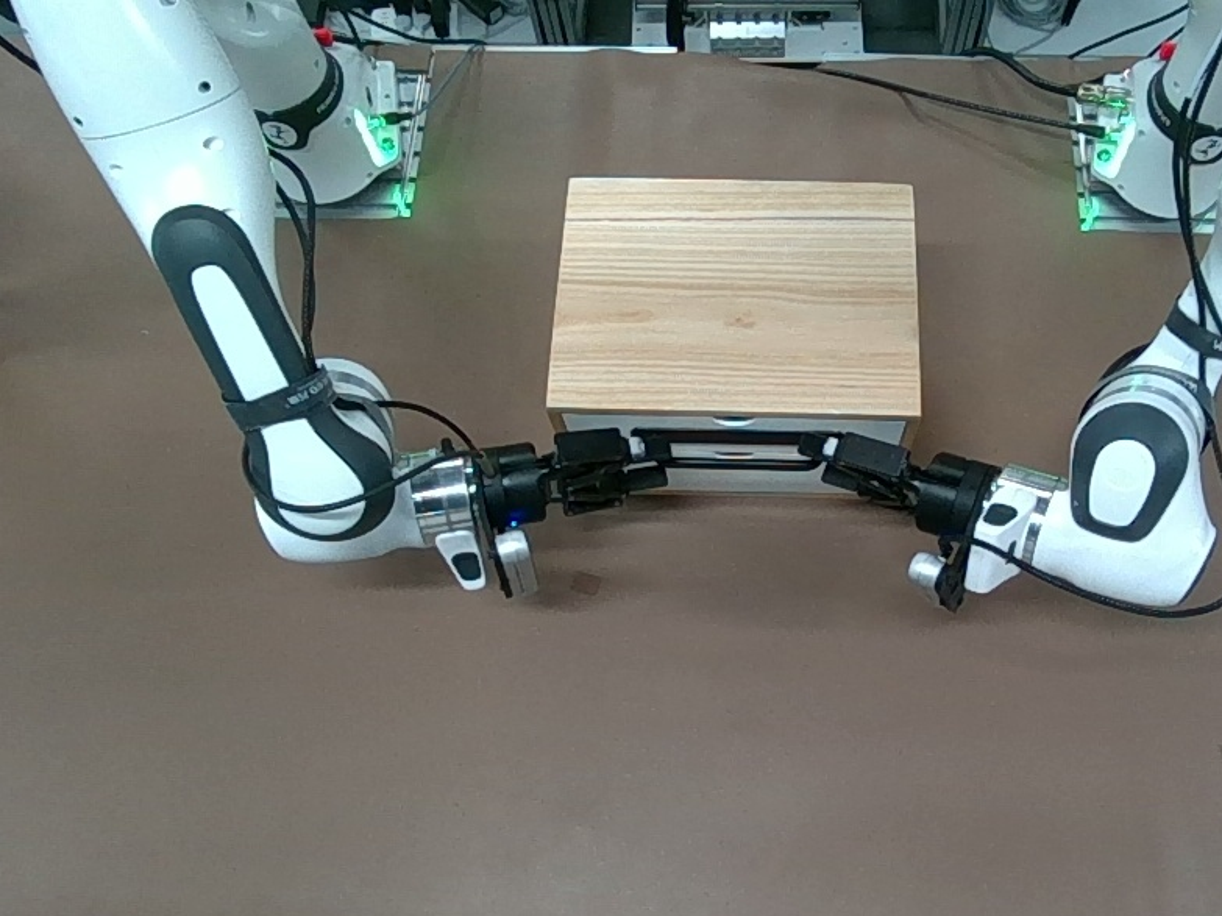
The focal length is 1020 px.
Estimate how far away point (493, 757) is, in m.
1.049
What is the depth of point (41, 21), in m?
0.613
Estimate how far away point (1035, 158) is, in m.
1.291
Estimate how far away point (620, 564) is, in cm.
112.1
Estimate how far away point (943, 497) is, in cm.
87.2
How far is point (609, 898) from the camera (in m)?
1.004
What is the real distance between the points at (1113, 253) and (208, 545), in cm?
110.9
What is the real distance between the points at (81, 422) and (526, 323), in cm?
52.2
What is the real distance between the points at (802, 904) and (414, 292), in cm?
83.7
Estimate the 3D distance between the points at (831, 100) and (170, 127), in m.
0.868
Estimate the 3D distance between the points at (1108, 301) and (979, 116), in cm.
31.0
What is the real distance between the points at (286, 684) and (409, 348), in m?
0.413
